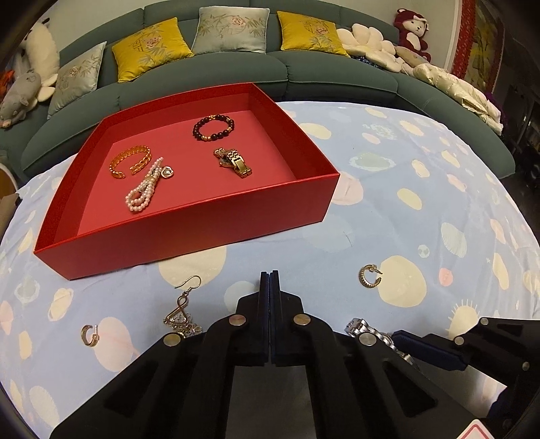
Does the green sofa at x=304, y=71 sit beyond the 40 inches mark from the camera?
No.
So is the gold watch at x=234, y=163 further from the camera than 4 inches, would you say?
Yes.
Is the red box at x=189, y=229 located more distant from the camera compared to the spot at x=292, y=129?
No.
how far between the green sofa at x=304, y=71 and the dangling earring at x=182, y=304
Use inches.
37.6
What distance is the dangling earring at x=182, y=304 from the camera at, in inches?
4.9
